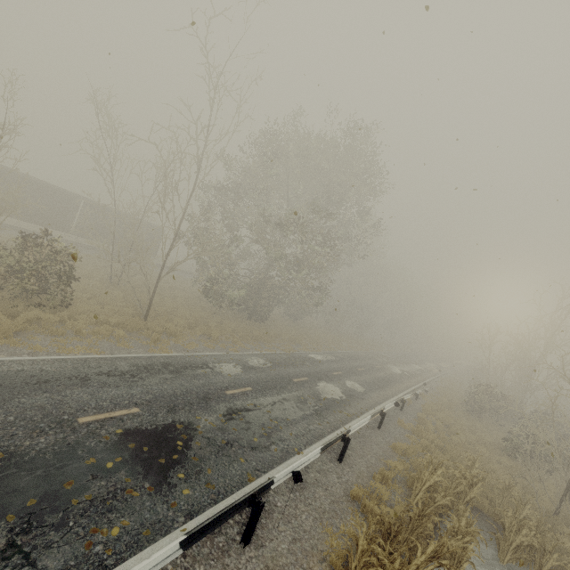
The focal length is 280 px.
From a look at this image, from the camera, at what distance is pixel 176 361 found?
40.8 ft

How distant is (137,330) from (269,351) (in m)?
8.49

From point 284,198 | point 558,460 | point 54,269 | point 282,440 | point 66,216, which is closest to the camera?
point 282,440

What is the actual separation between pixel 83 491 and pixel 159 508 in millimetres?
1456

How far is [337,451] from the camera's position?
10492 millimetres

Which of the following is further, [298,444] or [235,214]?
[235,214]

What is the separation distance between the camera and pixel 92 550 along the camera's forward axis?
14.9 ft

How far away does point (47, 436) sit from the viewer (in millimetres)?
6172

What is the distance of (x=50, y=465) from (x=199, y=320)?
15255mm

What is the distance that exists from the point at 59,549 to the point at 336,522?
5912 mm

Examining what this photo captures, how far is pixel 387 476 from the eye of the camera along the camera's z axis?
9719 mm

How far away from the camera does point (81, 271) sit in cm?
2097

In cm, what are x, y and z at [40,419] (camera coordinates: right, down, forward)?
(-563, 309, 656)

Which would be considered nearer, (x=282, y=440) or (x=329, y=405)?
(x=282, y=440)

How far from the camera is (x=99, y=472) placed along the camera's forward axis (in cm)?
584

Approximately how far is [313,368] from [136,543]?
49.0 ft

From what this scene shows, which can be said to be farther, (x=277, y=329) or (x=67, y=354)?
(x=277, y=329)

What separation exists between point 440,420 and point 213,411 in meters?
16.4

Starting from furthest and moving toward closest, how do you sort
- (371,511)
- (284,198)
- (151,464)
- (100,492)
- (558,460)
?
(284,198) → (558,460) → (371,511) → (151,464) → (100,492)

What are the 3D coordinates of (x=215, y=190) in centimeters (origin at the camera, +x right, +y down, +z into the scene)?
(-558, -767, 2305)

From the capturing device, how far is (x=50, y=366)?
28.7 ft

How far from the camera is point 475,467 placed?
11.2 m
